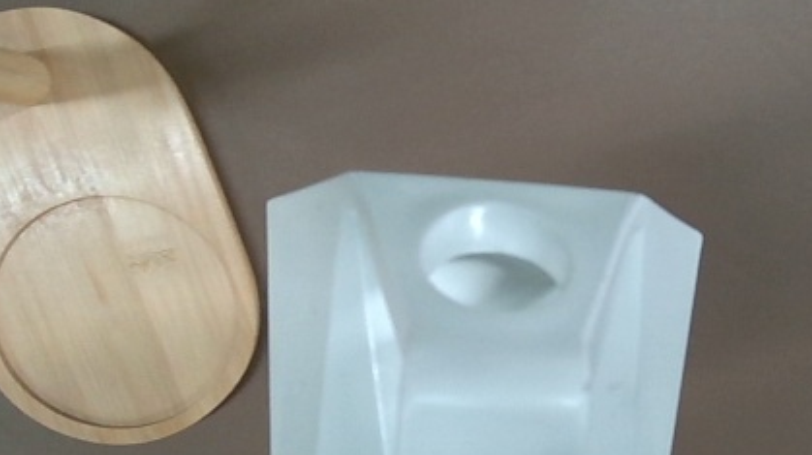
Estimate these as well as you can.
estimated width of the shallow circular groove at pixel x=121, y=308: 11.3 centimeters
the shallow circular groove at pixel x=121, y=308-the cup at pixel x=481, y=454 closer to camera: The cup
point-to-point distance the cup at pixel x=481, y=454–the shallow circular groove at pixel x=121, y=308: 33.1 centimeters
